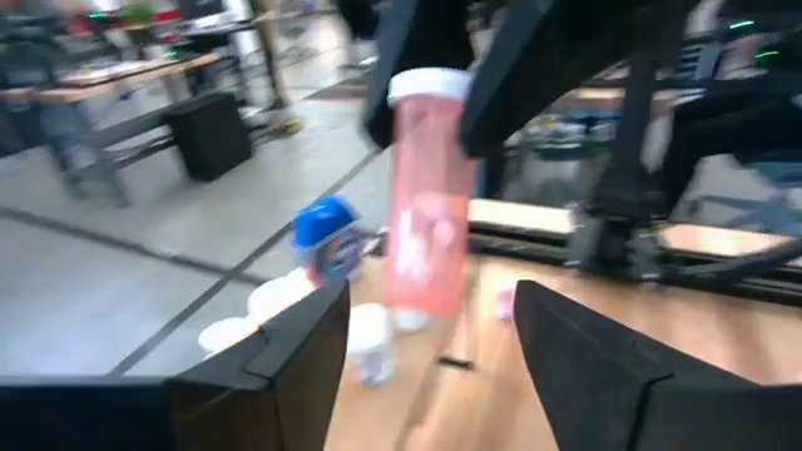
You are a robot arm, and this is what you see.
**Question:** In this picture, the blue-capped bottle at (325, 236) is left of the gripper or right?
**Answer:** left

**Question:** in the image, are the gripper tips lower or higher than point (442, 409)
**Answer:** higher

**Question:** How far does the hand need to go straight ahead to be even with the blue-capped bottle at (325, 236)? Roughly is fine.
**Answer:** 27 cm

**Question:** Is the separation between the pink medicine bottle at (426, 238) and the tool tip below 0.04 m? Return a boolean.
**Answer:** true

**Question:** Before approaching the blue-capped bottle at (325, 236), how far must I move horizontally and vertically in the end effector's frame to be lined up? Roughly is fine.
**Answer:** 9 cm to the left, then 9 cm down

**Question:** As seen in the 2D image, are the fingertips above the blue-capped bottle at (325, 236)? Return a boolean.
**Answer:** false

